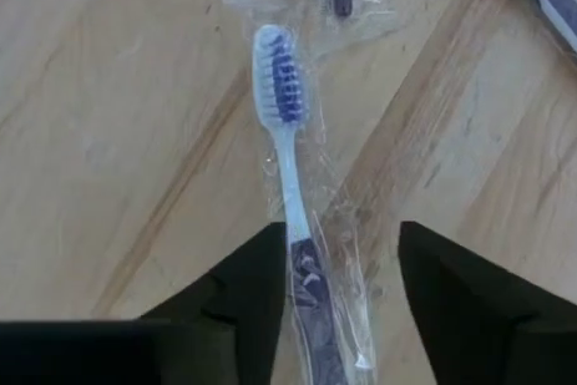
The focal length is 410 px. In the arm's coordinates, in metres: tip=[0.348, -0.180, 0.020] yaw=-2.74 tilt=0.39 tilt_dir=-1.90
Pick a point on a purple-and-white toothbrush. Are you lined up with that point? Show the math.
Purple-and-white toothbrush: pixel (290, 161)
Where the gripper would land: (317, 219)
Gap right in the picture ~ -0.009 m
Gap up in the picture ~ 0.020 m
Picture right, in the arm's axes = (cos(yaw), sin(yaw)) = (cos(-2.74), sin(-2.74)) = (-0.920, -0.391)
Picture up, in the arm's axes = (-sin(yaw), cos(yaw)) = (0.391, -0.920)
Move = gap right * picture right + gap up * picture up = -0.009 * (-0.920, -0.391) + 0.020 * (0.391, -0.920) = (0.016, -0.015) m
Goal = tip + move = (0.348, -0.180) + (0.016, -0.015) = (0.364, -0.195) m
Distance to move = sqrt(0.016**2 + (-0.015)**2) = 0.022 m
Lined up (within 0.02 m)? 0.022 >= 0.02, so no
